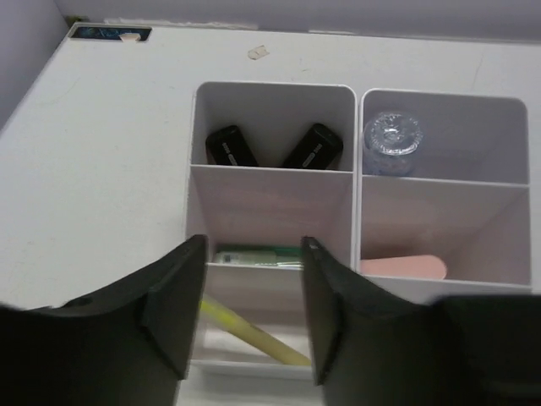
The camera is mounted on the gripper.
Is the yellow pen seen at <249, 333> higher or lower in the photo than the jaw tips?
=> Lower.
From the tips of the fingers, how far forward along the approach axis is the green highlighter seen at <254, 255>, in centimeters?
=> 5.6
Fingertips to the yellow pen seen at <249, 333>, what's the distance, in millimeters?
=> 62
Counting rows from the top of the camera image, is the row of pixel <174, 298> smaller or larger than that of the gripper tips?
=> Larger.
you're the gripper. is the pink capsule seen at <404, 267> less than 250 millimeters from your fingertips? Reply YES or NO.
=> YES.
